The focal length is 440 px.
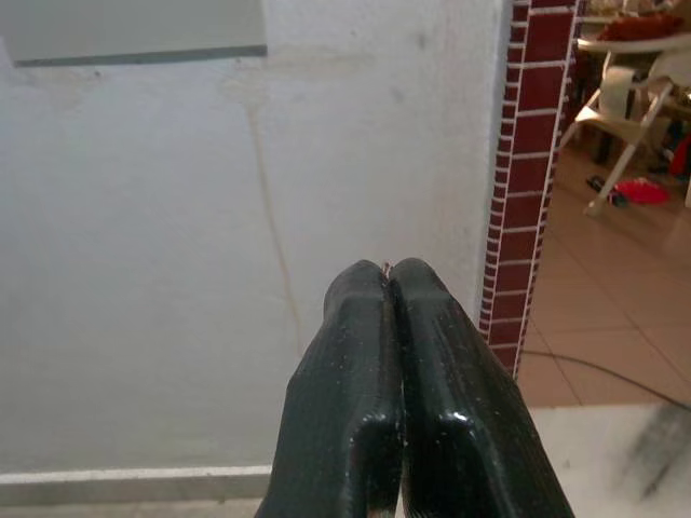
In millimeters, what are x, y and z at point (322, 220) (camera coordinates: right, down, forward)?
(-34, -48, 603)

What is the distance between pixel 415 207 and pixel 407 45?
0.203 metres

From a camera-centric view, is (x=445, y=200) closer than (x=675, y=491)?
Yes

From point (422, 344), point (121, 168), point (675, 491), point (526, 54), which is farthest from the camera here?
point (675, 491)

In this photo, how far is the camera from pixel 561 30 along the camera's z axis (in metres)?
0.455

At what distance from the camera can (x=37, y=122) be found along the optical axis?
540mm

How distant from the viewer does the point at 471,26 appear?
482mm

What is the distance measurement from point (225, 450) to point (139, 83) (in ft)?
2.264

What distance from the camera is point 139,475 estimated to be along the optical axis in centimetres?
88.9

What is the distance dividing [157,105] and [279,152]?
158mm

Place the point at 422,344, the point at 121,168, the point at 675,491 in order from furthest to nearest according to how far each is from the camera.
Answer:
the point at 675,491, the point at 121,168, the point at 422,344

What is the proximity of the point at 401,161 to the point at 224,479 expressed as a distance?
74.4 centimetres

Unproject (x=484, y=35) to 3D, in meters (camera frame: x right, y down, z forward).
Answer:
(0.156, -0.249, 0.486)

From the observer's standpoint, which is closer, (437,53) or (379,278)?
(379,278)

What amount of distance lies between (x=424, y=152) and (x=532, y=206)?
15.7cm

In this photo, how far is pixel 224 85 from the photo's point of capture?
1.686 ft

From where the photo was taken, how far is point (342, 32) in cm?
48.4

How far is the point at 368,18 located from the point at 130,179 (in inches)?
14.49

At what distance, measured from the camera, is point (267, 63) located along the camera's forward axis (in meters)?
0.501

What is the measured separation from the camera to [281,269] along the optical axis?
64.4 cm

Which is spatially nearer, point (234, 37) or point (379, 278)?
point (379, 278)

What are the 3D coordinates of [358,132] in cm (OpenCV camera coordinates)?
(1.6, -15.4, 54.1)

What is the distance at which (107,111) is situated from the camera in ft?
1.744
